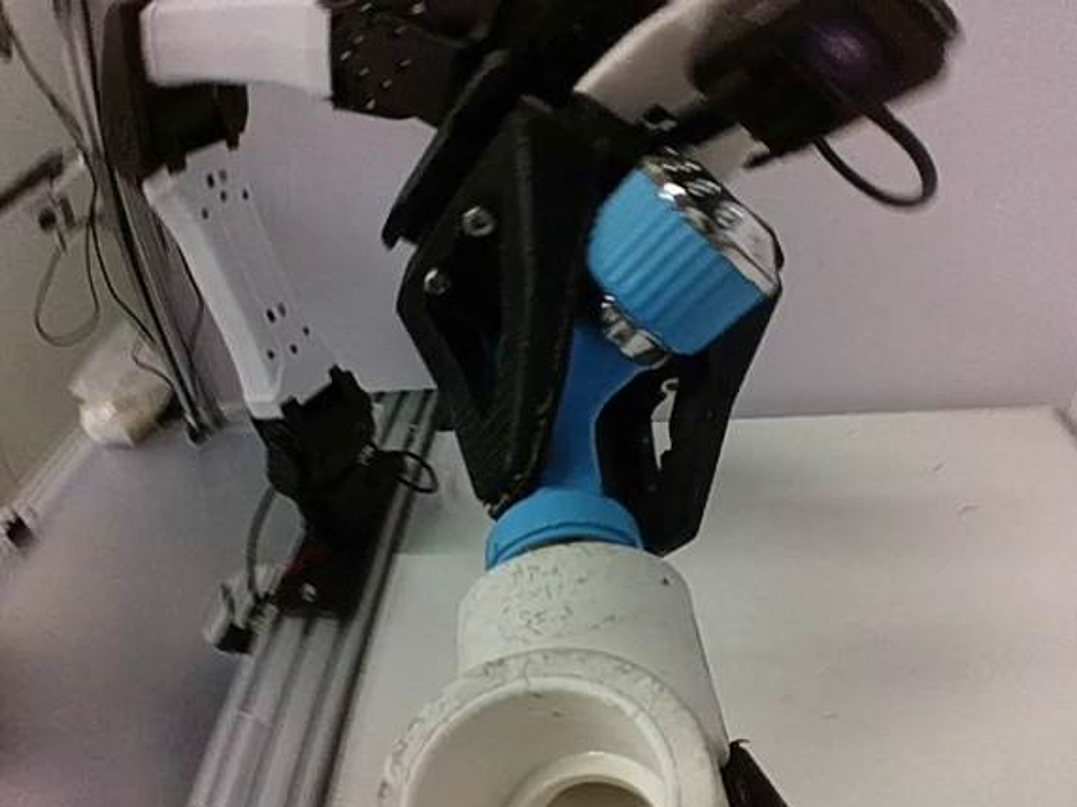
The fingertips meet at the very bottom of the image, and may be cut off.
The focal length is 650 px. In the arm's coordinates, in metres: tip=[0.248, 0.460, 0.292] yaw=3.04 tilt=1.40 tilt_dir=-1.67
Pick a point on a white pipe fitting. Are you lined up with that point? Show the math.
White pipe fitting: pixel (555, 781)
Where the gripper would land if it went straight down: (604, 778)
Gap right in the picture ≈ -0.006 m
Gap up in the picture ≈ -0.010 m
Picture right, in the arm's axes = (cos(yaw), sin(yaw)) = (cos(3.04), sin(3.04)) = (-0.995, 0.101)
Picture up, in the arm's axes = (-sin(yaw), cos(yaw)) = (-0.101, -0.995)
Move = gap right · picture right + gap up · picture up = -0.006 · (-0.995, 0.101) + (-0.010) · (-0.101, -0.995) = (0.007, 0.009) m
New position = tip + move = (0.248, 0.460) + (0.007, 0.009) = (0.255, 0.469) m
Distance to move = √(0.007² + 0.009²) = 0.011 m
Lined up (within 0.02 m)? 0.011 < 0.02, so yes
